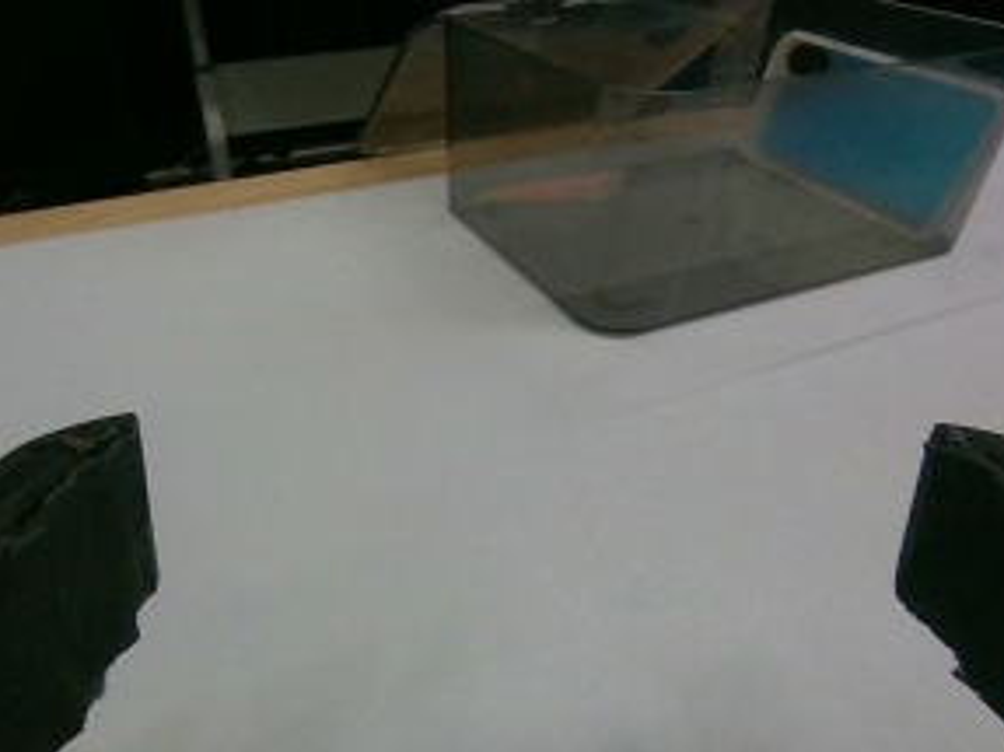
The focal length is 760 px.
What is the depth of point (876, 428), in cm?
27.3
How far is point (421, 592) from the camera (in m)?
0.215
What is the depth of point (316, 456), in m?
0.260
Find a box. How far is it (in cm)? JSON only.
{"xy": [718, 152], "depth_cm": 28.0}
